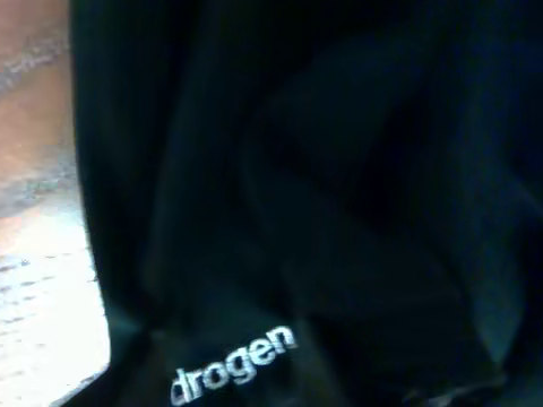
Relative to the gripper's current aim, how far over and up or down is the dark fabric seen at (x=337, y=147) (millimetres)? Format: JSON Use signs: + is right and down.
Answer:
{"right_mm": 26, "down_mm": -45}
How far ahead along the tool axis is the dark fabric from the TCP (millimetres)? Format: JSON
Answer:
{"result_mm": 18}
